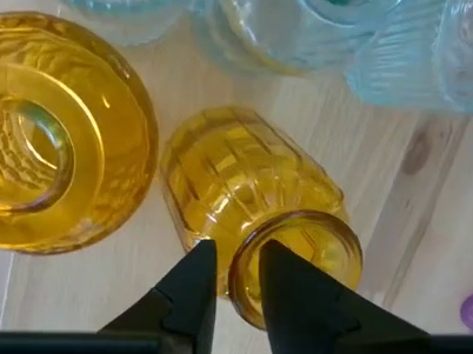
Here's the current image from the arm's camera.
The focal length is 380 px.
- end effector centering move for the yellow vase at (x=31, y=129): left: 5.4 cm / up: 3.8 cm
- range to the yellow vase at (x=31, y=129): 9.4 cm
